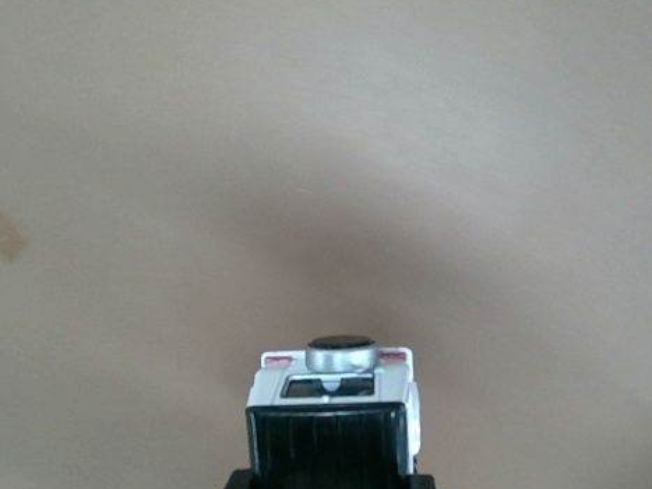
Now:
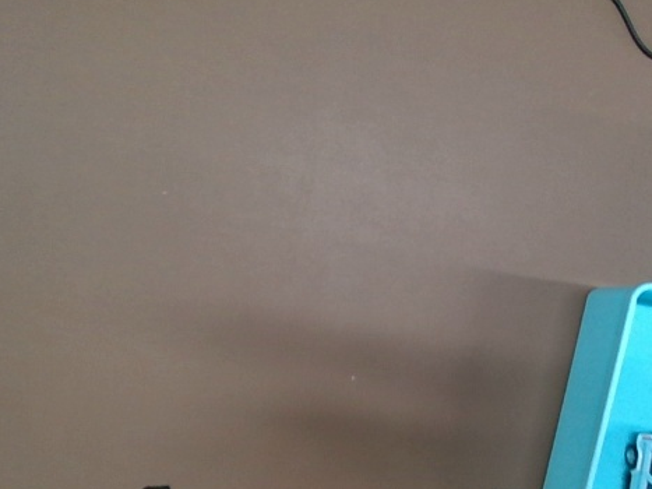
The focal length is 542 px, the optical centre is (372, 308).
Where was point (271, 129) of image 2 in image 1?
[493, 148]
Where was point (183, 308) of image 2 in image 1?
[285, 350]
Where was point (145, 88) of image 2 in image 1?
[330, 23]
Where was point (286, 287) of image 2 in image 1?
[432, 366]
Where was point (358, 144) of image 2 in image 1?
[604, 210]
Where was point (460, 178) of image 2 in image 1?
out of view
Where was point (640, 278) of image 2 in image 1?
out of view
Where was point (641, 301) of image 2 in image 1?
out of view
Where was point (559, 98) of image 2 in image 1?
out of view
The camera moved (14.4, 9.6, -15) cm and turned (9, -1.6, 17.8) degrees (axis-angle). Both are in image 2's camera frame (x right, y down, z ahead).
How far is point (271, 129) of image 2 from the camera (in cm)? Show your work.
Match in image 1: (493, 148)
Lens distortion: small
With the camera's turn undone = (493, 148) rotated by (-9, 1.6, -17.8) degrees = (464, 205)
Shift in x = 464 - 271 = 193 px
Pixels from centre = 464 - 372 = 92 px
Depth = (focal length * move right - pixels from centre * move ahead) / shift = (542 * 14.4 - 92 * (-15)) / 193 = (7804.8 - (-1380)) / 193 = 9184.8 / 193 = 47.6 cm
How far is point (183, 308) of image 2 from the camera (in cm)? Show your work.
Match in image 1: (285, 350)
Lens distortion: small
With the camera's turn undone = (285, 350) rotated by (-9, 1.6, -17.8) degrees = (329, 459)
Shift in y = 459 - 308 = 151 px
Pixels from centre = 459 - 308 = 151 px
Depth = (focal length * move down - pixels from centre * move ahead) / shift = (542 * 9.6 - 151 * (-15)) / 151 = (5203.2 - (-2265)) / 151 = 7468.2 / 151 = 49.5 cm
